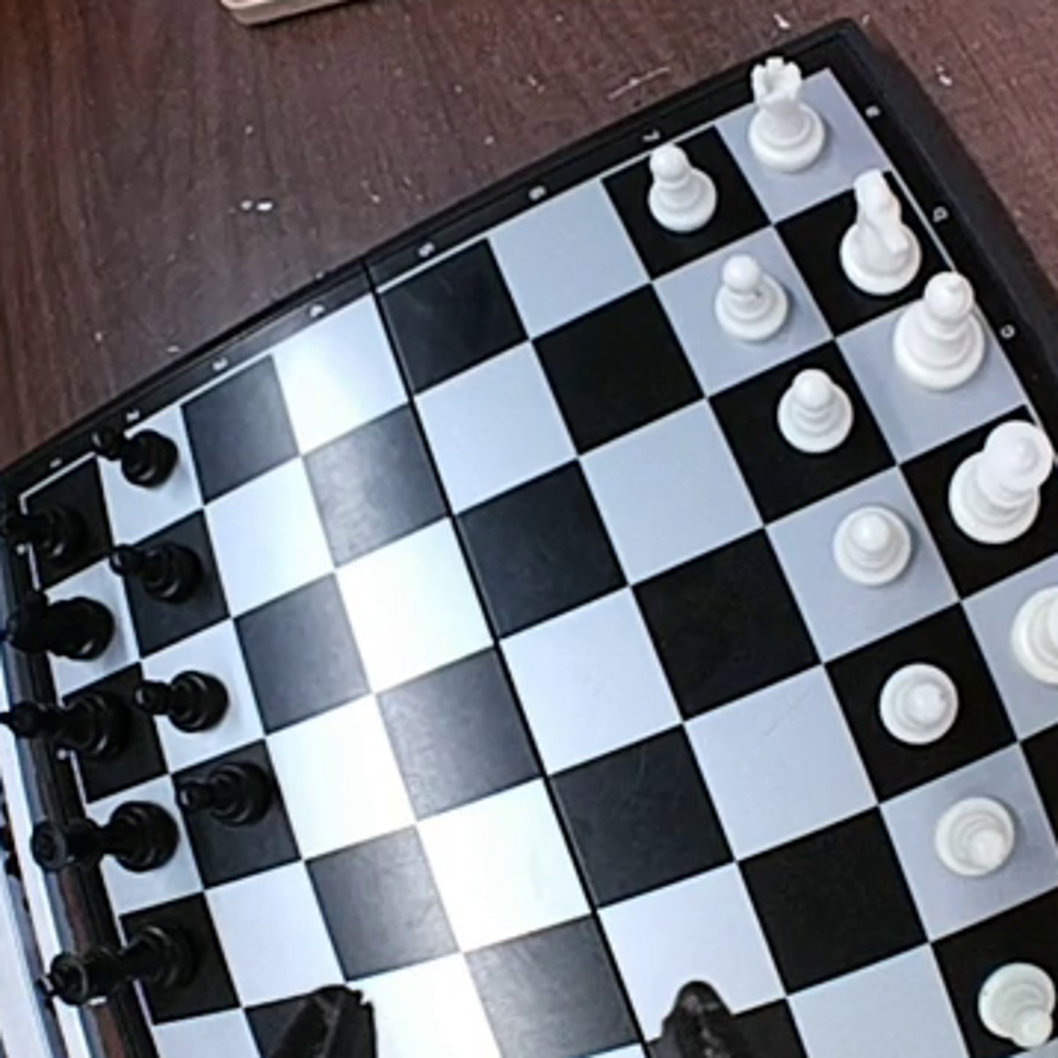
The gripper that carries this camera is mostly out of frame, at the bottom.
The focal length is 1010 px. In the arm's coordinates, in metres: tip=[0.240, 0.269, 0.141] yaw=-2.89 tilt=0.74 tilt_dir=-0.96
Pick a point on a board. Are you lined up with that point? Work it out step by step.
Board: pixel (545, 648)
Going straight down, the gripper lands at: (680, 889)
Offset right in the picture ≈ -0.029 m
Offset up in the picture ≈ 0.053 m
Picture right, in the arm's axes = (cos(yaw), sin(yaw)) = (cos(-2.89), sin(-2.89)) = (-0.969, -0.249)
Picture up, in the arm's axes = (-sin(yaw), cos(yaw)) = (0.249, -0.969)
Move = offset right × picture right + offset up × picture up = -0.029 × (-0.969, -0.249) + 0.053 × (0.249, -0.969) = (0.041, -0.044) m
Target = tip + move = (0.240, 0.269) + (0.041, -0.044) = (0.281, 0.225) m
Distance to move = √(0.041² + (-0.044)²) = 0.060 m
Lined up (within 0.02 m)? 0.060 ≥ 0.02, so no
